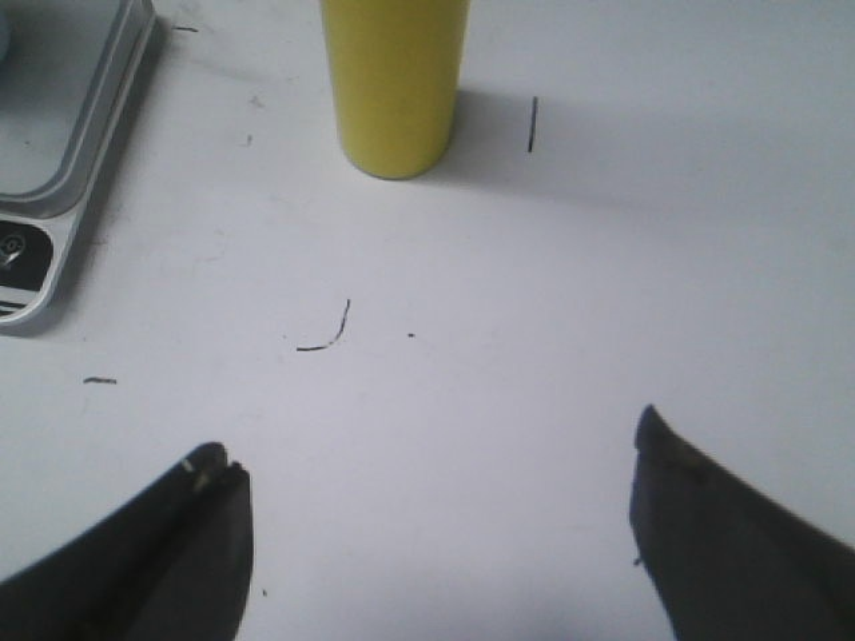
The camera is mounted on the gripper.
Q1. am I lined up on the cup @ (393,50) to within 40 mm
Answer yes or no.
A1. no

